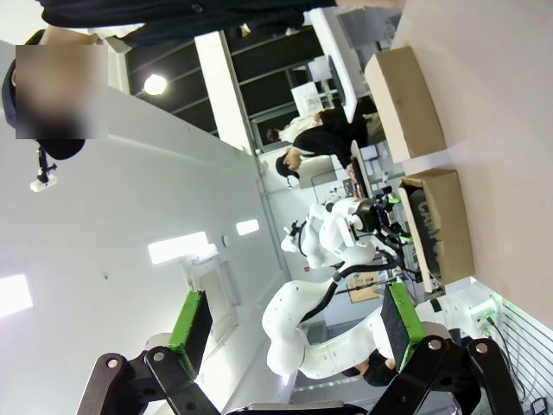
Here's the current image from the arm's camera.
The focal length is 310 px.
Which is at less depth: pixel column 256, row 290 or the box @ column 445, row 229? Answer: The box @ column 445, row 229.
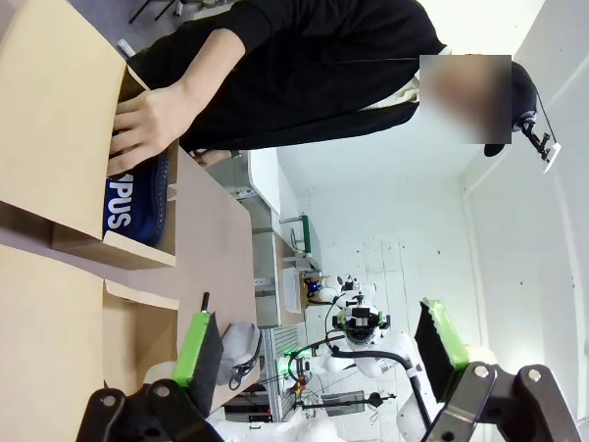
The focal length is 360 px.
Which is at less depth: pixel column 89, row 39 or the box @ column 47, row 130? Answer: The box @ column 47, row 130.
